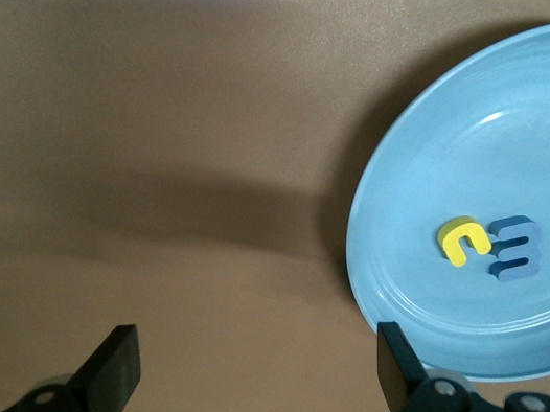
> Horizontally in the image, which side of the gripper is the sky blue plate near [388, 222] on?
right
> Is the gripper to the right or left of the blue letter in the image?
left
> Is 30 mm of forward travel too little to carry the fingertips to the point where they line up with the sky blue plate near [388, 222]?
yes
